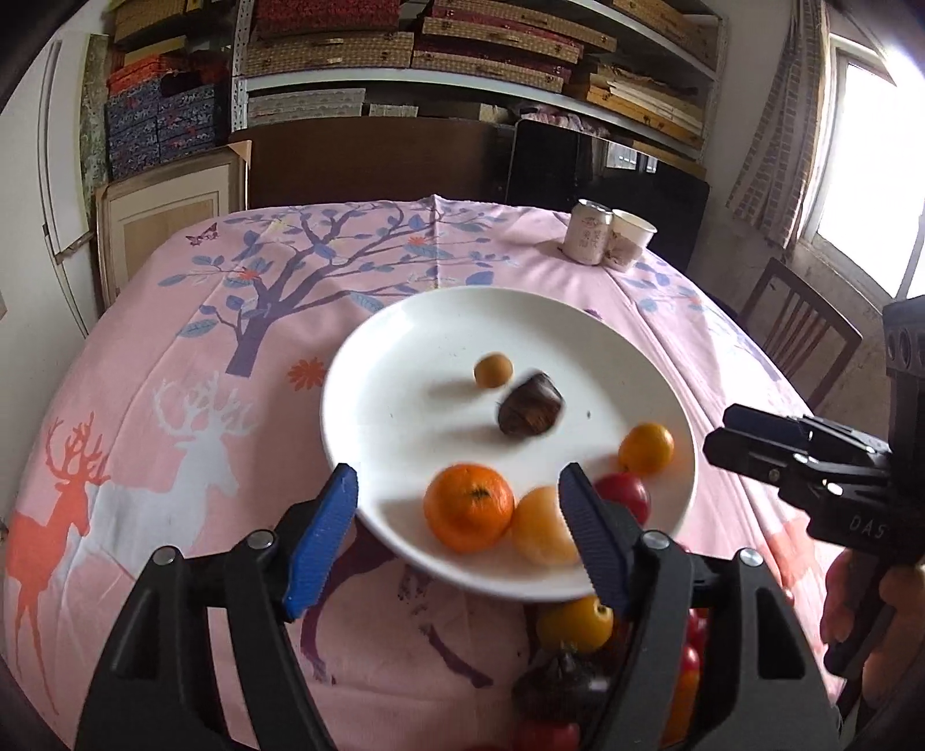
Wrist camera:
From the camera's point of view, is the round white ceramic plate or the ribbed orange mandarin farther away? the round white ceramic plate
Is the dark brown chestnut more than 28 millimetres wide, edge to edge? yes
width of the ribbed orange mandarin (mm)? ~44 millimetres
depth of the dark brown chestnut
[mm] ~216 millimetres
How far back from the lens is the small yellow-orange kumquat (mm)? ~203 millimetres
